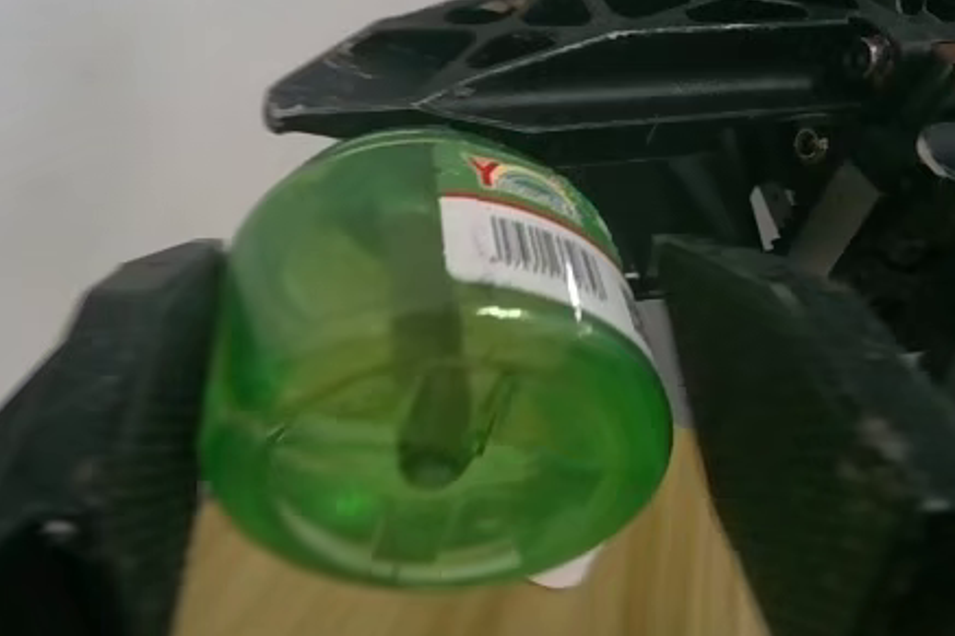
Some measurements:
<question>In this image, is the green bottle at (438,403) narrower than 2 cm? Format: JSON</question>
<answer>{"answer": false}</answer>
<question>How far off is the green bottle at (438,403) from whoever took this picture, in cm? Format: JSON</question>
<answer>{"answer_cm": 8.4}</answer>
